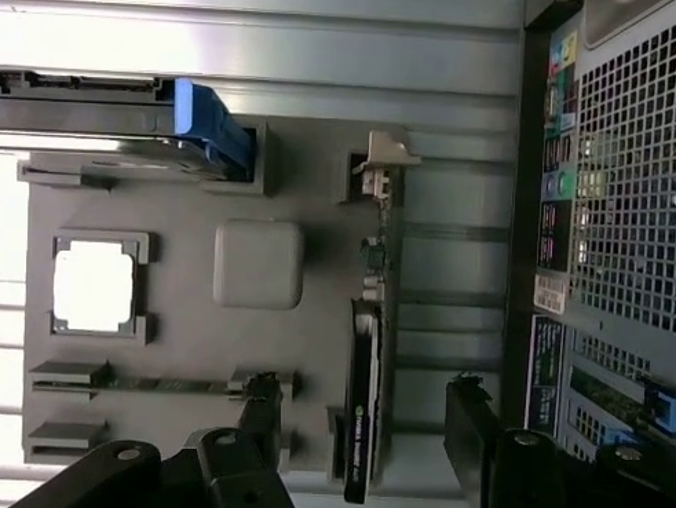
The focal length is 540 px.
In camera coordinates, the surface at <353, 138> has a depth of 31.5 centimeters.
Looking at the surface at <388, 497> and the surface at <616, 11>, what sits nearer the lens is the surface at <616, 11>.
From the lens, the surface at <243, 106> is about 31.7 centimeters away.
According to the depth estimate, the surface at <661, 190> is 19.9 centimeters from the camera.
